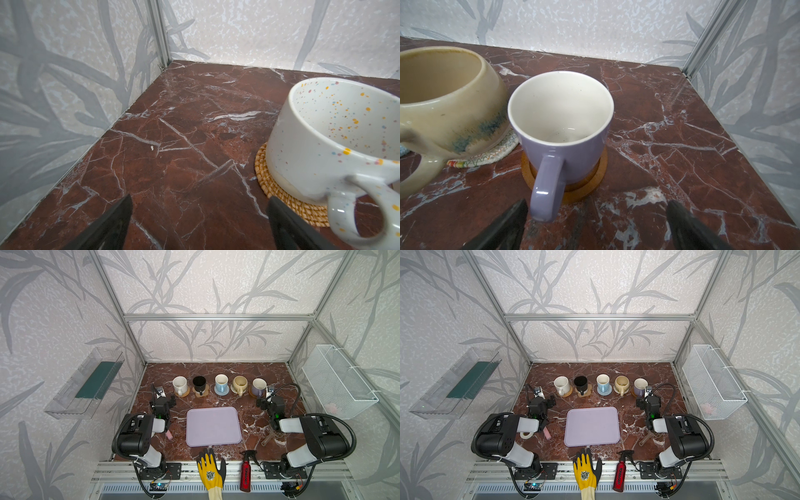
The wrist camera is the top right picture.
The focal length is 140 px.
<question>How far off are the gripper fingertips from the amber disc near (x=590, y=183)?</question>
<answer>I estimate 71 mm.</answer>
